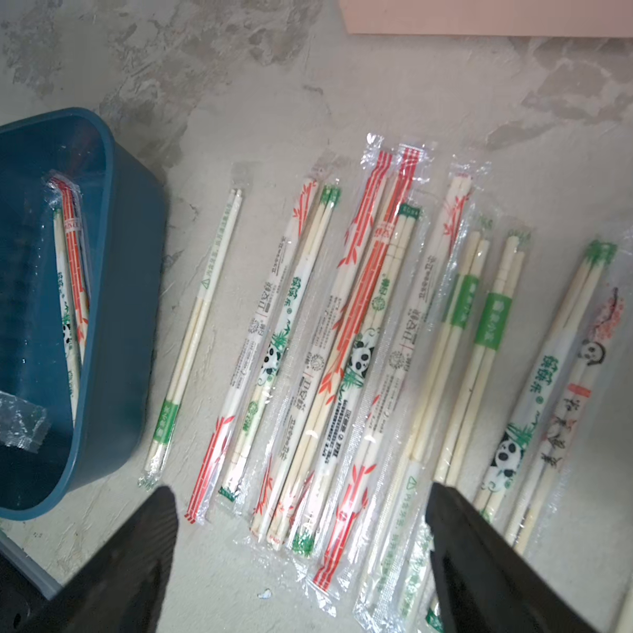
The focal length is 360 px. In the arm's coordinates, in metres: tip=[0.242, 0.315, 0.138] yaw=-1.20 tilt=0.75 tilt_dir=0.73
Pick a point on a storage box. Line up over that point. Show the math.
Storage box: pixel (127, 329)
Spot straight below the gripper: (370, 457)
Gap right in the image ~ -0.152 m
Gap up in the image ~ 0.073 m
Image right, in the arm's axes = (cos(yaw), sin(yaw)) = (cos(-1.20), sin(-1.20)) = (0.362, -0.932)
Image up, in the arm's axes = (-sin(yaw), cos(yaw)) = (0.932, 0.362)
Move = gap right * image right + gap up * image up = -0.152 * (0.362, -0.932) + 0.073 * (0.932, 0.362) = (0.013, 0.168) m
Target = tip + move = (0.242, 0.315) + (0.013, 0.168) = (0.255, 0.483) m
Distance to move = sqrt(0.013**2 + 0.168**2) = 0.169 m
Lined up before moving (within 0.02 m)? 0.169 >= 0.02, so no
